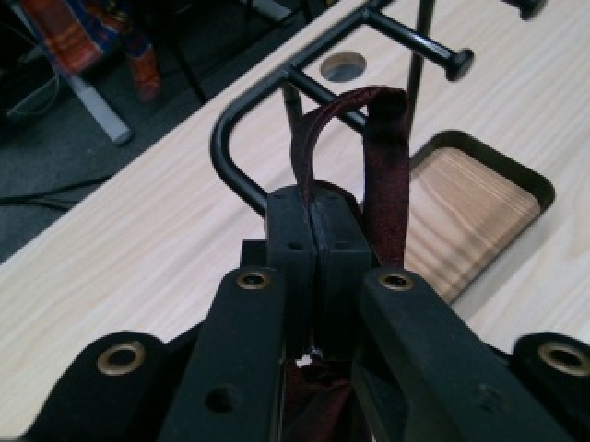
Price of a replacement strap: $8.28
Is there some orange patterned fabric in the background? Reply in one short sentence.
Yes, orange patterned fabric is visible at the top left.
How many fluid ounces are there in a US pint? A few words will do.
16 US fluid ounces
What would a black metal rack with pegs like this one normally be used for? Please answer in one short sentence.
It is normally used for hanging things on its pegs.
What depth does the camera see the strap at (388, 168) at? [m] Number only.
0.130
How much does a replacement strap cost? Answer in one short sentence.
A replacement strap costs $8.28.
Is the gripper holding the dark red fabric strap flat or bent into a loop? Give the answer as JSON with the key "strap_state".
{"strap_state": "bent into a loop"}
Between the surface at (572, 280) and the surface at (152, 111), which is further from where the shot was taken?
surface at (152, 111)
